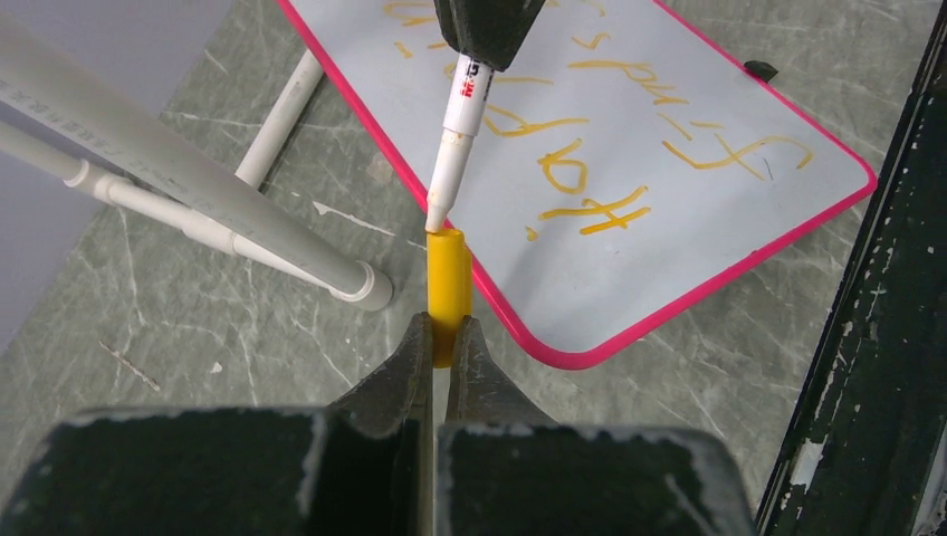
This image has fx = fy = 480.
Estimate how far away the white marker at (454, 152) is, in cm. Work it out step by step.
Physical size: about 4.6 cm
Opposite edges: (435, 231), (477, 60)
Apparent size = sqrt((477 - 435)^2 + (231 - 60)^2) = 176 px
Depth = focal length * physical size / apparent size = 480 * 4.6 / 176 = 12.5 cm
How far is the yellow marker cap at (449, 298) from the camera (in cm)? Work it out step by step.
Physical size: about 1.2 cm
Opposite edges: (428, 298), (470, 298)
Apparent size = 470 - 428 = 42 px
Depth = focal length * physical size / apparent size = 480 * 1.2 / 42 = 13.7 cm
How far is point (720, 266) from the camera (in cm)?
23.2
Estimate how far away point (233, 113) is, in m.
0.54
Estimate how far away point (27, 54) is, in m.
0.15
